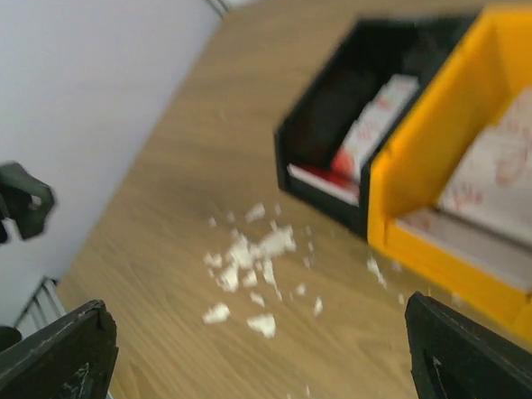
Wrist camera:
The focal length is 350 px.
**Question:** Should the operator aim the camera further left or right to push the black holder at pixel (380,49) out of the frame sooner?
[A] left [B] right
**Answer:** A

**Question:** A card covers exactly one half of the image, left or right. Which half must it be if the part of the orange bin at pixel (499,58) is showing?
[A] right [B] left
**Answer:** B

